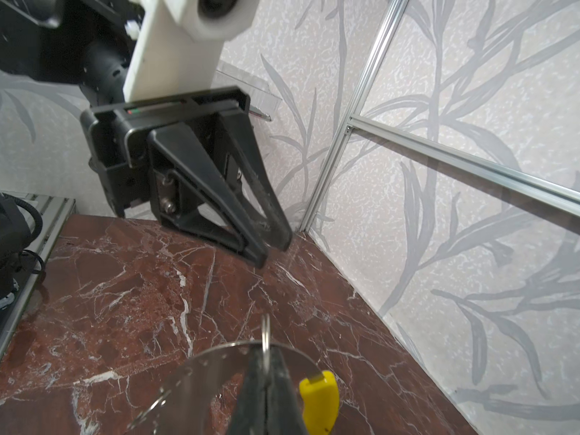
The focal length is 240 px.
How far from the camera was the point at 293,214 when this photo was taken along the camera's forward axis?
3.047 feet

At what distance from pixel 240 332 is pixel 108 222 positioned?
412 mm

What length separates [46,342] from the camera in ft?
0.992

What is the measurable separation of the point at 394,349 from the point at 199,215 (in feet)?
1.915

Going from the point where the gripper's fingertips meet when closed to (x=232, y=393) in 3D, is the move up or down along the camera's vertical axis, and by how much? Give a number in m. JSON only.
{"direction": "down", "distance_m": 0.193}

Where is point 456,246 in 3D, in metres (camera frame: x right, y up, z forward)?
(0.352, -0.059, 0.571)

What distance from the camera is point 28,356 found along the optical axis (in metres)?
0.282

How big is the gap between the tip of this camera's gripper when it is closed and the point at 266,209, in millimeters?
68

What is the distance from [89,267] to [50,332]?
13.5cm

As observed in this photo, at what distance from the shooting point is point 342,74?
757 mm

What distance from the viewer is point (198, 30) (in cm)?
10.0

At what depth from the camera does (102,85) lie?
0.155 meters

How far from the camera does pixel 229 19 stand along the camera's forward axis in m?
0.105

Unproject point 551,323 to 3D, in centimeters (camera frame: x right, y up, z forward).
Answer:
(42.5, -16.3, 45.5)

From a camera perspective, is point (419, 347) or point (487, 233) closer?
point (487, 233)

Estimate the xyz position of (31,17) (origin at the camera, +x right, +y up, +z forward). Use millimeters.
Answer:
(-163, 118, 137)

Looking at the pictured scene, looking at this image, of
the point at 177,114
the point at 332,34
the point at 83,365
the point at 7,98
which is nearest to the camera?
the point at 177,114

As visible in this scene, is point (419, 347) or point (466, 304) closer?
point (466, 304)

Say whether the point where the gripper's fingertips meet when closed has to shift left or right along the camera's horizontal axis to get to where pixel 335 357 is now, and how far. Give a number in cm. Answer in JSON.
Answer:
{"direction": "right", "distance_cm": 9.7}

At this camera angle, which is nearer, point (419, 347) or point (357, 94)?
point (419, 347)

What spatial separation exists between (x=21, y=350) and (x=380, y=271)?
73.4cm

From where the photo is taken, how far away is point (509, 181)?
479 millimetres

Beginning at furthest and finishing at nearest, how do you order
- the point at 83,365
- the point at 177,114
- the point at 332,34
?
the point at 332,34
the point at 83,365
the point at 177,114

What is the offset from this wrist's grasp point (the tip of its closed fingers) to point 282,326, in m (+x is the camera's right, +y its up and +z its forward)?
(-0.006, -0.157, 0.408)

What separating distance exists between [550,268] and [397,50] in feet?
1.945

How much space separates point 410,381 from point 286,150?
62.9 cm

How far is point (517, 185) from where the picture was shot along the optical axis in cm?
46.9
